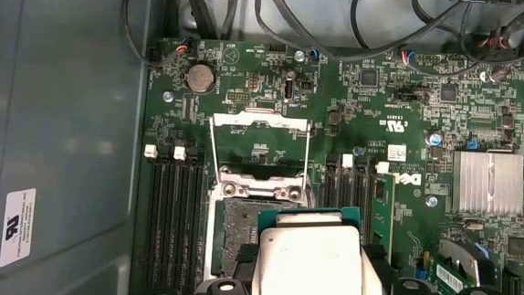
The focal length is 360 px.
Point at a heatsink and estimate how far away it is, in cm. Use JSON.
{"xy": [487, 186], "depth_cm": 24.7}
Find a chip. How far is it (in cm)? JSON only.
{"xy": [447, 89], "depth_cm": 26.2}
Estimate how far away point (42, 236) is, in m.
0.168
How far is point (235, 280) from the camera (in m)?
0.113
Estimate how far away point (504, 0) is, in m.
0.215
